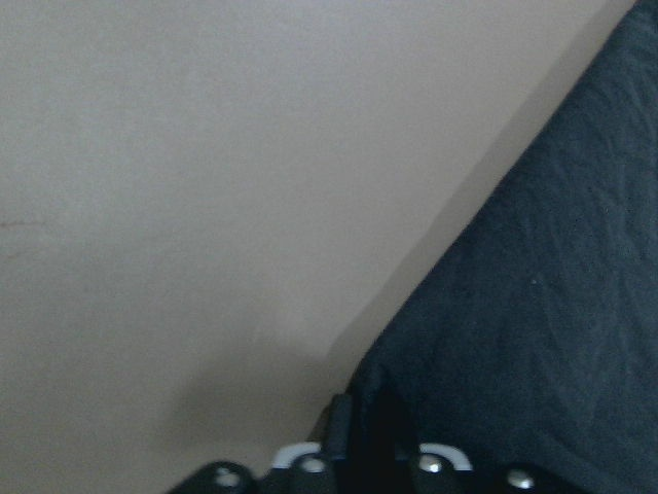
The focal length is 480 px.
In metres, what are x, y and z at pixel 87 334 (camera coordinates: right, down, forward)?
(-0.072, 0.025, 0.143)

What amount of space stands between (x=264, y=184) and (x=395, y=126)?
53 millimetres

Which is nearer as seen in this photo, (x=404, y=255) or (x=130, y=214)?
(x=130, y=214)

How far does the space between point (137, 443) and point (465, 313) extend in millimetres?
121

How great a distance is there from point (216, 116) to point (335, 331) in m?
0.084

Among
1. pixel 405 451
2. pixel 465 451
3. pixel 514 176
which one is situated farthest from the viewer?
pixel 514 176

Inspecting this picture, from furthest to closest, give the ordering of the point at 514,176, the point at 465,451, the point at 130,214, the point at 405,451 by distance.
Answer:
the point at 514,176
the point at 465,451
the point at 130,214
the point at 405,451

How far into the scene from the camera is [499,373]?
0.563 feet

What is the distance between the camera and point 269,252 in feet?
0.530

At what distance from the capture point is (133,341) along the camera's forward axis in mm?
147

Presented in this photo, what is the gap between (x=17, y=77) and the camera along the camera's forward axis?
135mm

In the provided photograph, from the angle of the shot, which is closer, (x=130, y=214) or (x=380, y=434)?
(x=380, y=434)

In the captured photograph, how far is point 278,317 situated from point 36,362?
0.073m

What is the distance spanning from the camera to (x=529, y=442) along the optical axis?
166 millimetres

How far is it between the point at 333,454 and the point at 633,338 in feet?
0.434

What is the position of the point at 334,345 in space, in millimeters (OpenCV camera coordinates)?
(2, 35, 174)

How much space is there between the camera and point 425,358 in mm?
178

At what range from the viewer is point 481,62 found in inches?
7.27

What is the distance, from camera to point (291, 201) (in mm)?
163

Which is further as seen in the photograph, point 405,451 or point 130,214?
point 130,214

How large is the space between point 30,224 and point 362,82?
115 mm

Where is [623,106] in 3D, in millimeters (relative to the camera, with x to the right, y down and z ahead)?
(120, -58, 195)

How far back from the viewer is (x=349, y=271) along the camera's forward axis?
17.3cm
